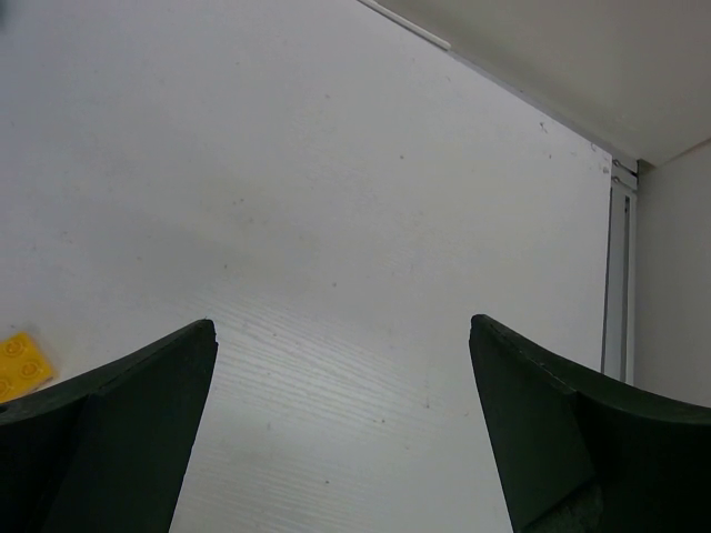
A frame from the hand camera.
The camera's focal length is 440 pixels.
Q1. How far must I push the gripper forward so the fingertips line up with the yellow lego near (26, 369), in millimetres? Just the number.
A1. 37

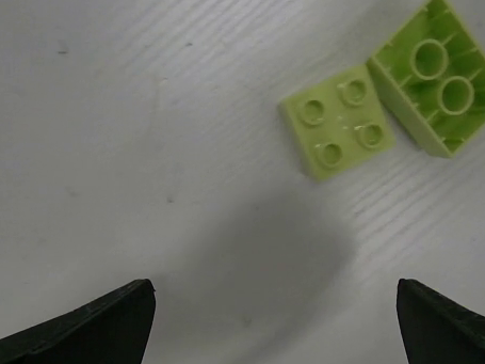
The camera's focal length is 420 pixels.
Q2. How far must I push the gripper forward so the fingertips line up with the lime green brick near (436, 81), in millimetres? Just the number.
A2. 55

